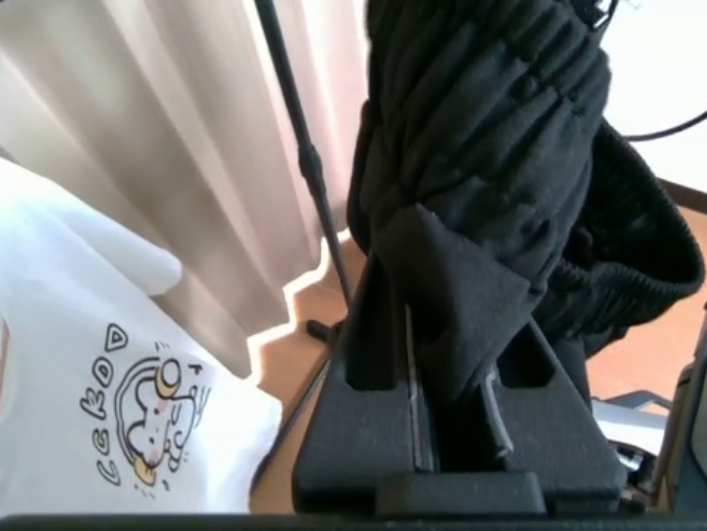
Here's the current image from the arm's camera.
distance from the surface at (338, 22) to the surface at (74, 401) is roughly 91 cm
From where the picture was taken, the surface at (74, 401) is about 48 cm away.
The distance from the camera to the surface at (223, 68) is 80 cm.
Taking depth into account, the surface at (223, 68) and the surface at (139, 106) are 17 cm apart.
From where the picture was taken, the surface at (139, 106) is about 70 cm away.
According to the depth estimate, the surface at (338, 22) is 106 cm from the camera.
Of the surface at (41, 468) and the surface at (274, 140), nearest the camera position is the surface at (41, 468).
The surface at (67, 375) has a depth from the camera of 47 cm.
